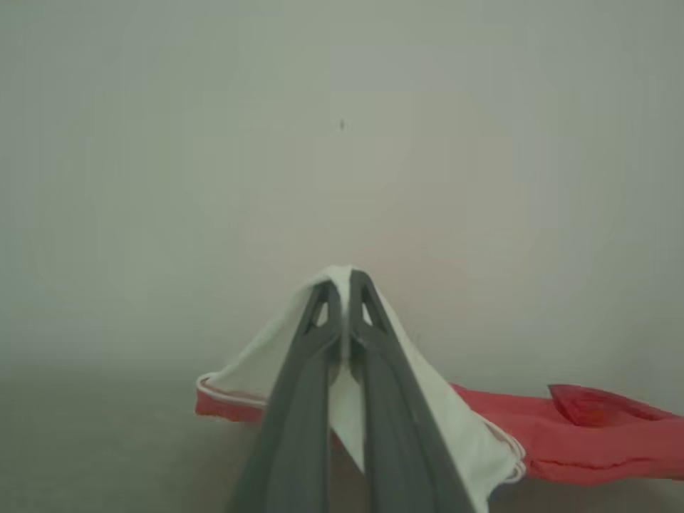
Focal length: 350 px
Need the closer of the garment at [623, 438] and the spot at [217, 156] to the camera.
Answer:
garment at [623, 438]
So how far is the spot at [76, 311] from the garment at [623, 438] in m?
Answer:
0.53
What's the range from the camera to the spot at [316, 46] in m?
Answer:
0.33
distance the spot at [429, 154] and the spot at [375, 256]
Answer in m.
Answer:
0.13
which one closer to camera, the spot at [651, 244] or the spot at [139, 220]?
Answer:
spot at [139, 220]
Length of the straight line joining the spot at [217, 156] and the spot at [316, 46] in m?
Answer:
0.14
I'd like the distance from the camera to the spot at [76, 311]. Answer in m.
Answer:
0.36
